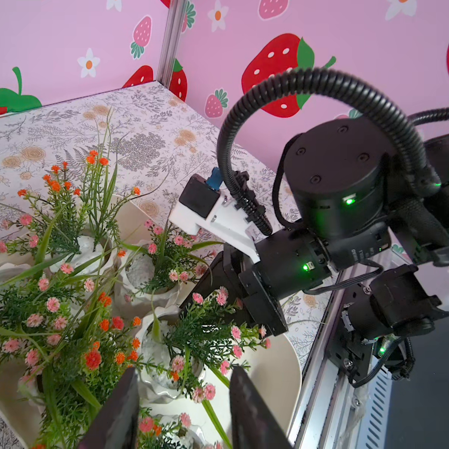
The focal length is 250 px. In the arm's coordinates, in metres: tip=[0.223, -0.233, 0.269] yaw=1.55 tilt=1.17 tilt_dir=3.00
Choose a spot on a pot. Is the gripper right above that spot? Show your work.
Pot: at (155, 393)
Going straight down, the gripper lands at: (129, 426)
Error right in the image ~ 0.010 m
Error up in the image ~ 0.014 m
Image right, in the arm's axes = (cos(yaw), sin(yaw)) = (cos(1.55), sin(1.55)) = (0.021, 1.000)
Image up, in the arm's axes = (-sin(yaw), cos(yaw)) = (-1.000, 0.021)
Move = error right * image right + error up * image up = 0.010 * (0.021, 1.000) + 0.014 * (-1.000, 0.021) = (-0.014, 0.010) m
Goal = tip + move = (0.223, -0.233) + (-0.014, 0.010) = (0.209, -0.223) m
Distance to move = sqrt((-0.014)**2 + 0.010**2) = 0.017 m
Lined up (within 0.02 m)? 0.017 < 0.02, so yes
